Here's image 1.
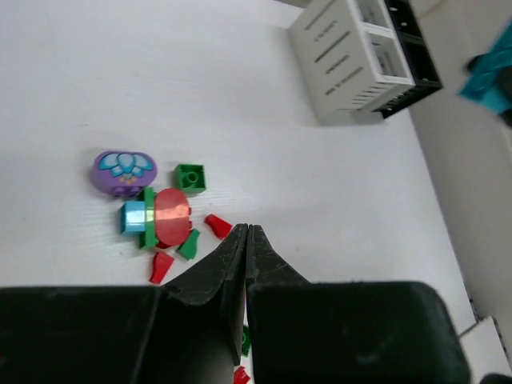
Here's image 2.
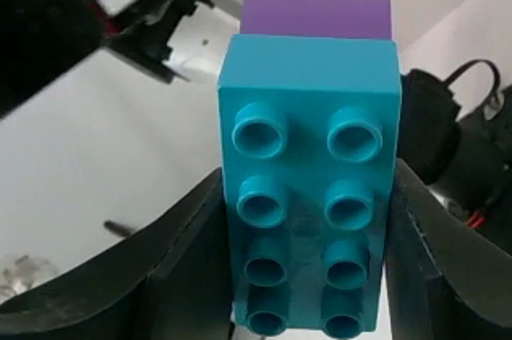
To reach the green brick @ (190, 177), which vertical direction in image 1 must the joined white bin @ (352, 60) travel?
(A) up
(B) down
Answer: (B)
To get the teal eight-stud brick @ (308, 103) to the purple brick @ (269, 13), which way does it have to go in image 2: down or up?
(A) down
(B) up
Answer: (B)
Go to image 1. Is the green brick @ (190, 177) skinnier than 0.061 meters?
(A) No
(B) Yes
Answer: (B)
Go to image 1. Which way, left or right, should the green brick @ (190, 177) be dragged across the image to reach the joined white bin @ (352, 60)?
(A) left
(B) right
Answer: (B)
